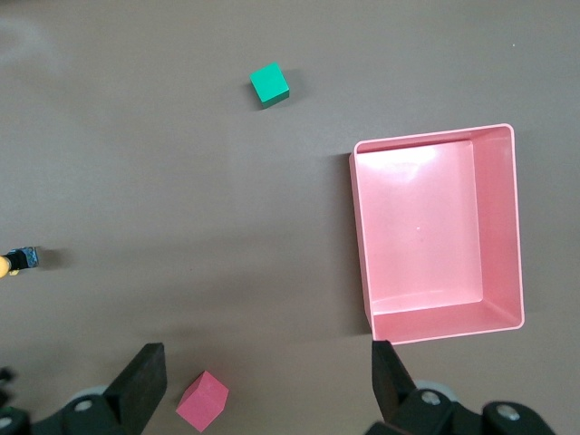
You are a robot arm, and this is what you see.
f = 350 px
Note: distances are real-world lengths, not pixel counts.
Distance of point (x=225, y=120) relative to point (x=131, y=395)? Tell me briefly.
About 547 millimetres apart.

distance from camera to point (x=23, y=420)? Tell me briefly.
Around 96 millimetres.

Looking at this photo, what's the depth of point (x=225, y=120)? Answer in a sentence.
Point (x=225, y=120) sits about 609 millimetres away.

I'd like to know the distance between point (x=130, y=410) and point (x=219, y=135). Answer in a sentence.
I get 543 millimetres.

